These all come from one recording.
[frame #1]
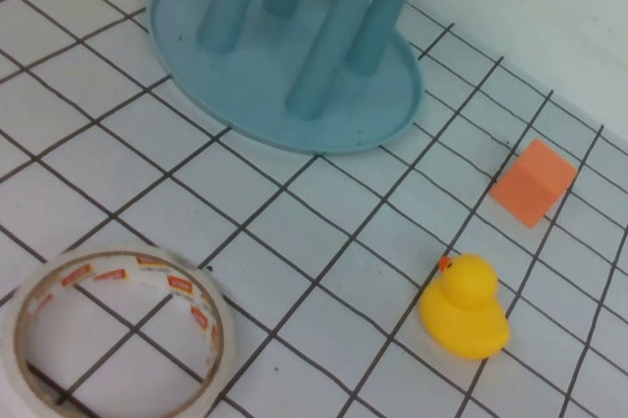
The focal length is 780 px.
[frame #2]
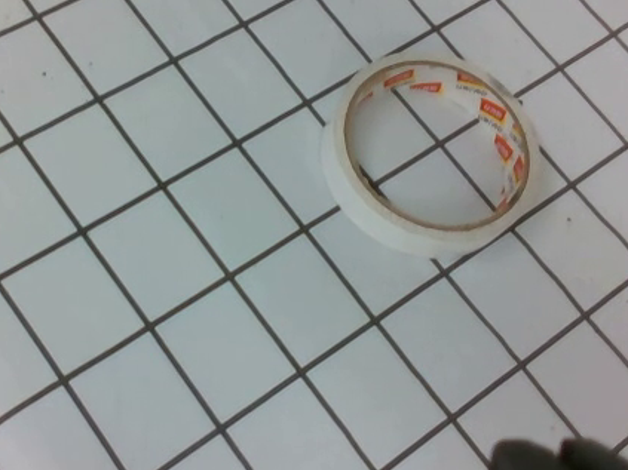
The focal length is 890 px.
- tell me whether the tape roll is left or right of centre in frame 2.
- right
